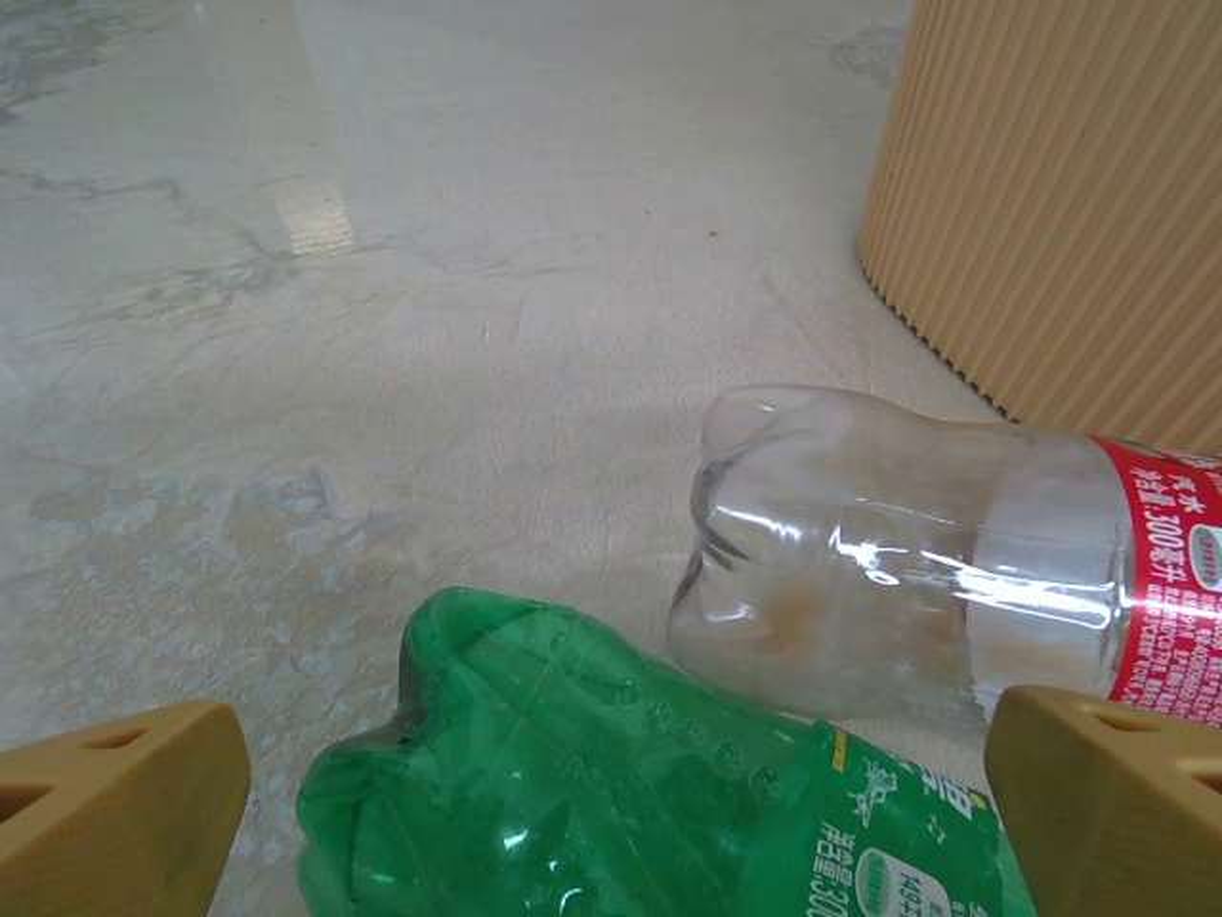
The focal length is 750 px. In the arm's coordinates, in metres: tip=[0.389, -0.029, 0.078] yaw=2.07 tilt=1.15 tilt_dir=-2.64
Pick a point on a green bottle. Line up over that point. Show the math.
Green bottle: at (554, 774)
Where the gripper would land: (607, 763)
Error right in the picture ≈ -0.008 m
Error up in the picture ≈ -0.002 m
Picture right, in the arm's axes = (cos(yaw), sin(yaw)) = (cos(2.07), sin(2.07)) = (-0.479, 0.878)
Picture up, in the arm's axes = (-sin(yaw), cos(yaw)) = (-0.878, -0.479)
Move = error right · picture right + error up · picture up = -0.008 · (-0.479, 0.878) + (-0.002) · (-0.878, -0.479) = (0.006, -0.006) m
New position = tip + move = (0.389, -0.029) + (0.006, -0.006) = (0.395, -0.035) m
Length of the move = √(0.006² + (-0.006)²) = 0.008 m
Lined up to begin with (within 0.02 m)? 0.008 < 0.02, so yes
